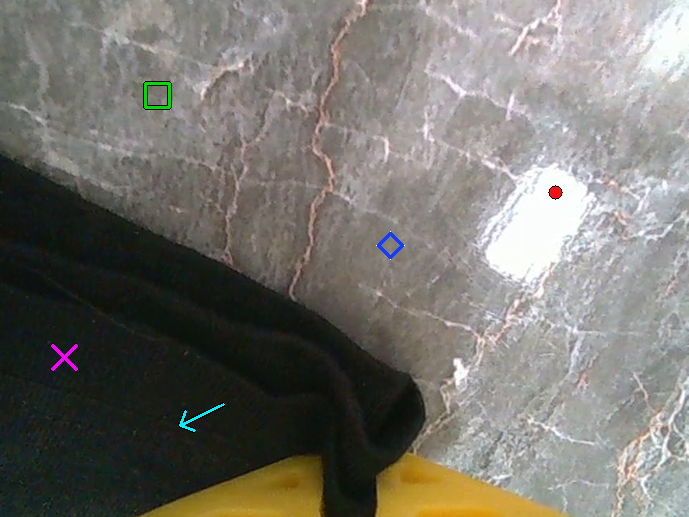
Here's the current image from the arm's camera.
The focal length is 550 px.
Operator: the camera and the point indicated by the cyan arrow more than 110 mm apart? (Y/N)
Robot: N
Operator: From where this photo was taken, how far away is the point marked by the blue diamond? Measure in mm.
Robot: 80 mm
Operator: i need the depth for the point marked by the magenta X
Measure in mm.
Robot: 79 mm
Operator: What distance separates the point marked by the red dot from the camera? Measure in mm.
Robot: 79 mm
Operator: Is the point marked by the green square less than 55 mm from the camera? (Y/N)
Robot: N
